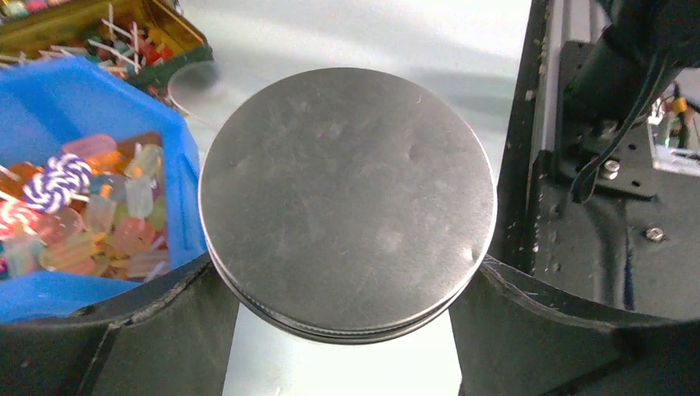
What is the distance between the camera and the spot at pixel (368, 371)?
0.206 m
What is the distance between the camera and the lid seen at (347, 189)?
0.095 m
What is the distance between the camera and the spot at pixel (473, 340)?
0.114 m
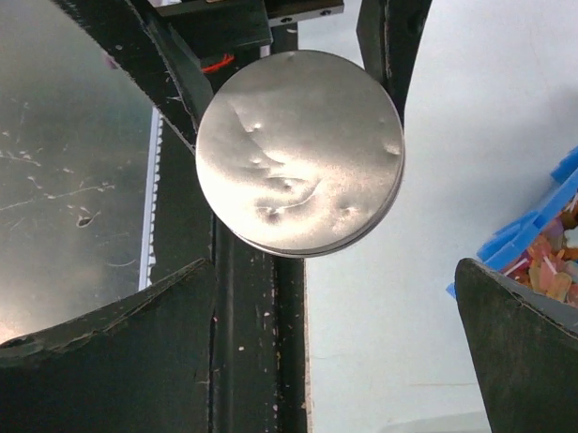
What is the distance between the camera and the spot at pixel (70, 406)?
0.075 m
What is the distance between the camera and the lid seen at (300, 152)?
0.155 m
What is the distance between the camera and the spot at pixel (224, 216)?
0.155 m
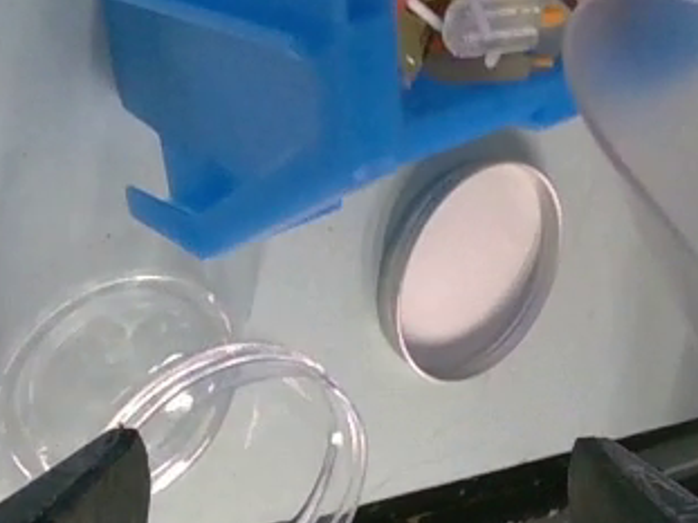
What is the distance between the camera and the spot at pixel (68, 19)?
0.236 m
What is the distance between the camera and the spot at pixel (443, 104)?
0.252 m
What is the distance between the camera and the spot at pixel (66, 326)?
0.263 m
